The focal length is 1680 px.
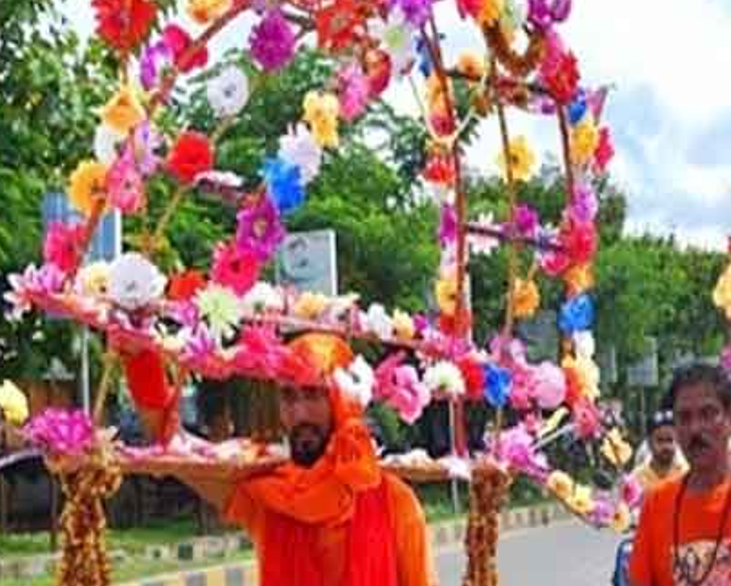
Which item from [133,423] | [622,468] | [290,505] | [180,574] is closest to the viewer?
[290,505]

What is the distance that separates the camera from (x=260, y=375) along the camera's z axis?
365cm

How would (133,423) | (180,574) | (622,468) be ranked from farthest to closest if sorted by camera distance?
(180,574), (622,468), (133,423)

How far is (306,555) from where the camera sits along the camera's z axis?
364cm

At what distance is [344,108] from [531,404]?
1.15 m

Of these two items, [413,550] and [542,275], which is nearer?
[413,550]

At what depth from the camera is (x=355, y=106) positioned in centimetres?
426

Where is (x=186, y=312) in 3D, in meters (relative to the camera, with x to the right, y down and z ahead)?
(-0.38, 0.04, 3.61)

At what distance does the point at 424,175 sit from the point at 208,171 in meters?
1.48

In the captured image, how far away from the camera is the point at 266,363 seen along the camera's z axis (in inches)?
140

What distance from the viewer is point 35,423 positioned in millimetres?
3399

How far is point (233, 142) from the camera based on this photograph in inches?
784

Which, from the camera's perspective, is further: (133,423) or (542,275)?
(542,275)

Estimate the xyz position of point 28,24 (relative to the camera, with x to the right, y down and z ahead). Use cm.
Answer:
(-335, -267, 1755)

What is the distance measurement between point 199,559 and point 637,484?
14.8 metres

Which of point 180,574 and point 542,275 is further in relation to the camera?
point 180,574

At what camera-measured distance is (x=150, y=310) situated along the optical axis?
140 inches

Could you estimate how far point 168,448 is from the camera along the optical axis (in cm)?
367

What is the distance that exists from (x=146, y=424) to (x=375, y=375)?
0.62 m

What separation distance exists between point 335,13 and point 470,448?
1534 millimetres

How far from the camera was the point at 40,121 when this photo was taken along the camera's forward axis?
17.6m

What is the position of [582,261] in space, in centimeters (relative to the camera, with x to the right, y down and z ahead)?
(67, -10, 517)

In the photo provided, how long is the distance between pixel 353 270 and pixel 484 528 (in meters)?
20.1
